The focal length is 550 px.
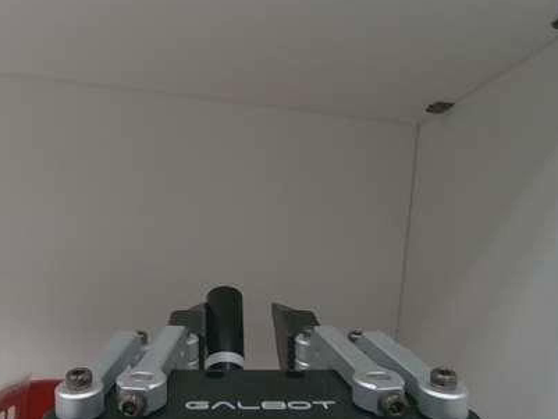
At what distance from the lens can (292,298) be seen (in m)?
0.393

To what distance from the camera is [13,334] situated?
373 millimetres

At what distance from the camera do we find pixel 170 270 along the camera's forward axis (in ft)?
1.261

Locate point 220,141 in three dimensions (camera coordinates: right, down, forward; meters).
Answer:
(-0.042, -0.049, 0.390)

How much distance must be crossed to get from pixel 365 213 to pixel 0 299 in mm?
269

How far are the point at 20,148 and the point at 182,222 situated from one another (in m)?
0.131

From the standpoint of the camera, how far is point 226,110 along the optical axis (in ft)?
1.282

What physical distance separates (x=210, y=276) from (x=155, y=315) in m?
0.049

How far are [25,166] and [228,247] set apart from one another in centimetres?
15.9

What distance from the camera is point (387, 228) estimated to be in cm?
39.8

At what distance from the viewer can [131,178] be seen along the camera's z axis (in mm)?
384

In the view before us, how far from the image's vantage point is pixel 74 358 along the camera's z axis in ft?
1.232

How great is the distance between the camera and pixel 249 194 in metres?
0.391

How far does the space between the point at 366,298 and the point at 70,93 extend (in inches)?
10.16

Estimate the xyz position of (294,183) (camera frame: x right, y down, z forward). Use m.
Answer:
(0.010, -0.019, 0.394)

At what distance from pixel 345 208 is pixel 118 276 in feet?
0.554

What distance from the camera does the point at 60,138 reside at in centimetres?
37.9

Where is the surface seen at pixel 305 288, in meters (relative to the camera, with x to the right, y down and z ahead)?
(0.018, 0.056, 0.393)
